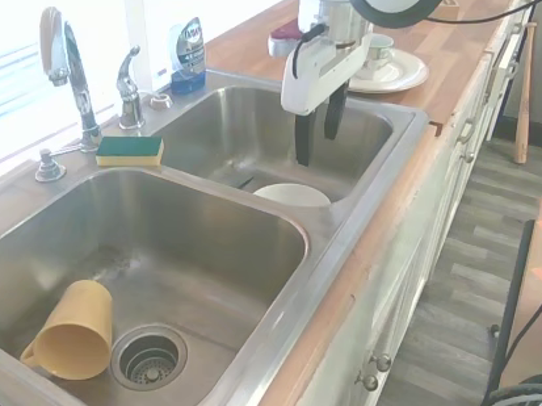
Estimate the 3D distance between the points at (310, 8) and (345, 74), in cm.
12.1
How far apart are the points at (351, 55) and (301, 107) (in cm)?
13.7
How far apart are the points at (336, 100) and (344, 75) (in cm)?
5.5
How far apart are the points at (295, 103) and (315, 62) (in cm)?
5.2
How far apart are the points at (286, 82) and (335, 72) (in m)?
0.087
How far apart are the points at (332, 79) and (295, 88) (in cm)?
7.9
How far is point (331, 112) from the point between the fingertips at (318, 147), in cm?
5.7
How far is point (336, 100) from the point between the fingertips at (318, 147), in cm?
7.3
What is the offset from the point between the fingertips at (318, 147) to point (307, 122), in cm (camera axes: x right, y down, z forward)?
-2.8, -2.8, -8.2
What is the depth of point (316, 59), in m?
0.603
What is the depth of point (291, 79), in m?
0.611
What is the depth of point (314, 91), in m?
0.626
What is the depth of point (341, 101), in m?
0.745
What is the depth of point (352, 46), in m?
0.651
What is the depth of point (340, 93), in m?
0.738
